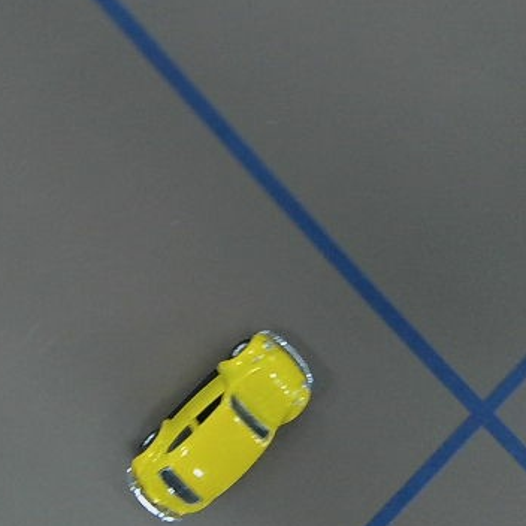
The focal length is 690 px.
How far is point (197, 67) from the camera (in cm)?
38.9
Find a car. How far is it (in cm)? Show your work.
Position in the image: (224, 423)
Endpoints: (187, 396), (254, 462)
Size in pixels = sqrt((254 - 187)^2 + (462 - 396)^2) = 94 px
Physical size ≈ 4.9 cm
Distance = focal length * physical size / size in pixels = 690 * 4.9 / 94 = 36.0 cm
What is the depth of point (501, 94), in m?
0.412
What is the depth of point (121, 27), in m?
0.382
